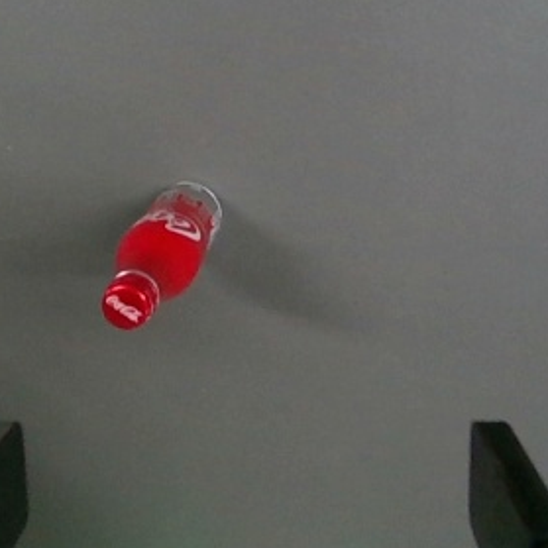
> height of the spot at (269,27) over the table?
around 0 cm
